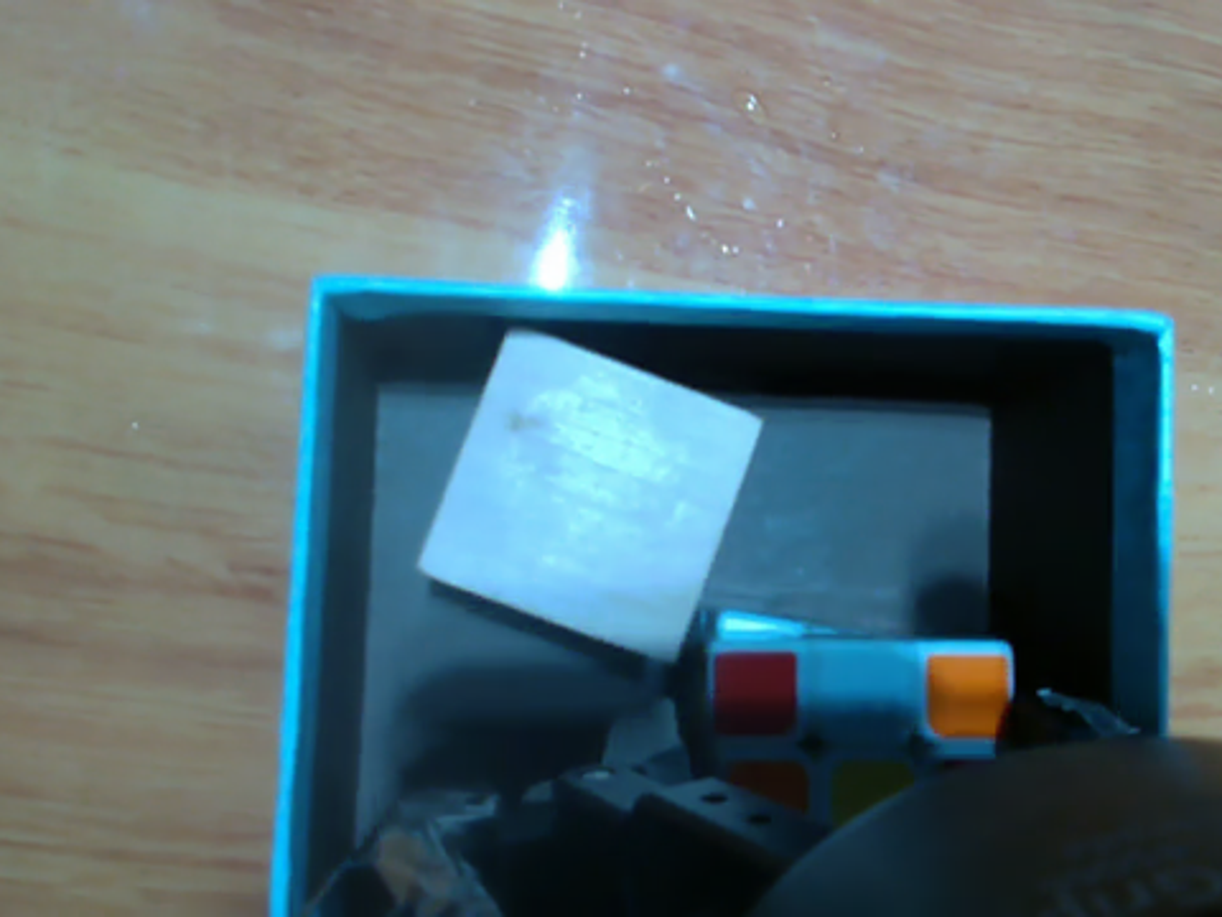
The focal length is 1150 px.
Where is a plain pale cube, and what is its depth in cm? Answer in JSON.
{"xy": [604, 457], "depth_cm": 20.3}
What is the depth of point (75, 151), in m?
0.253
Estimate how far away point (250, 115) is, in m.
0.257
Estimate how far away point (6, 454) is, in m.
0.250
